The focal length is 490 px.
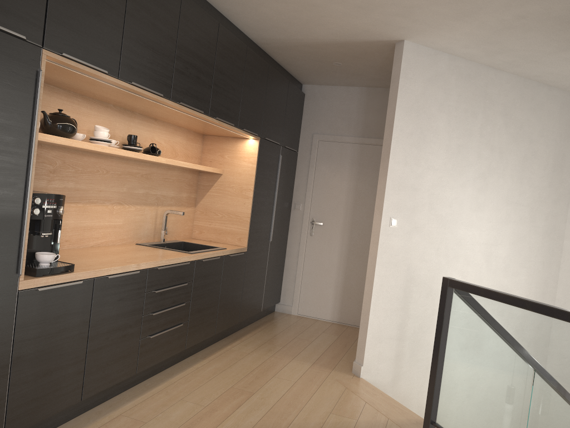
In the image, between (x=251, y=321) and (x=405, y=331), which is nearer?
(x=405, y=331)

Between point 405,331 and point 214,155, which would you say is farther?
point 214,155

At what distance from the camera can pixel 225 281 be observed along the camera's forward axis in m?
4.32

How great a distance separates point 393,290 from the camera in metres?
4.03

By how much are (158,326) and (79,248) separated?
2.50 ft

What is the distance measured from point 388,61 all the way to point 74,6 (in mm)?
2906

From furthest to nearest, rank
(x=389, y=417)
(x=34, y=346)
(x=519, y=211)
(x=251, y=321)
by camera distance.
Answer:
1. (x=251, y=321)
2. (x=519, y=211)
3. (x=389, y=417)
4. (x=34, y=346)

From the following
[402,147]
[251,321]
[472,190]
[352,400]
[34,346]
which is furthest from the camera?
[251,321]

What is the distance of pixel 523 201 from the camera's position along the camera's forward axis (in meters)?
4.61

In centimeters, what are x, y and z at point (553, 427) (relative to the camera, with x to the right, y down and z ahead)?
(127, 100, 233)

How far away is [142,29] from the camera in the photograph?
111 inches

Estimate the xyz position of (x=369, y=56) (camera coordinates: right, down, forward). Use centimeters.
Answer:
(76, -140, 440)

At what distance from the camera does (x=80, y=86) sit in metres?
2.92

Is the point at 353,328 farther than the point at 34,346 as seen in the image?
Yes

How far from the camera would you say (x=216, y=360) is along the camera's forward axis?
396cm

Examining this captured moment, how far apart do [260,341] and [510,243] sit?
2.49 m

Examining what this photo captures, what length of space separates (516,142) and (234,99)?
258 cm

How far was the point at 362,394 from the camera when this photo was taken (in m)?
3.61

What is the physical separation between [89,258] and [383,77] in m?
3.44

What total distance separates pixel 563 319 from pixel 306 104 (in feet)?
13.3

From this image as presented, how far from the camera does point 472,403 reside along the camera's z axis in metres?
2.76

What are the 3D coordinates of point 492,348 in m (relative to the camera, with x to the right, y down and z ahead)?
(1.12, 0.73, 2.67)

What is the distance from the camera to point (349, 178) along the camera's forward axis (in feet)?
18.4
